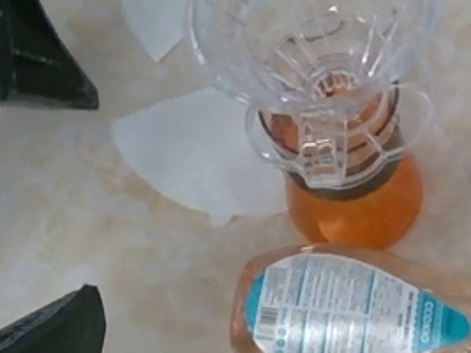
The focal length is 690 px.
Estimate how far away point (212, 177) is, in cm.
48.7
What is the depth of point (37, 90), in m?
0.352
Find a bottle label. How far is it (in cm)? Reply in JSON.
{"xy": [323, 313], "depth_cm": 38.6}
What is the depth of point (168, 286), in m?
0.461
